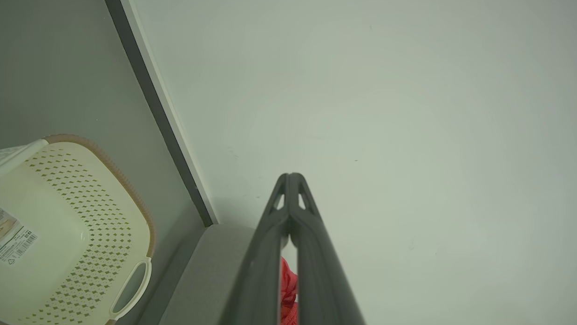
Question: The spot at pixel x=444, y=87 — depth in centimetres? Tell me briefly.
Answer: Depth: 53.9 centimeters.

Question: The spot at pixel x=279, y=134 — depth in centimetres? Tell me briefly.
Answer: Depth: 65.4 centimeters.

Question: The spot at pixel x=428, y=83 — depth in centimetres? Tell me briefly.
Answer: Depth: 54.1 centimeters.

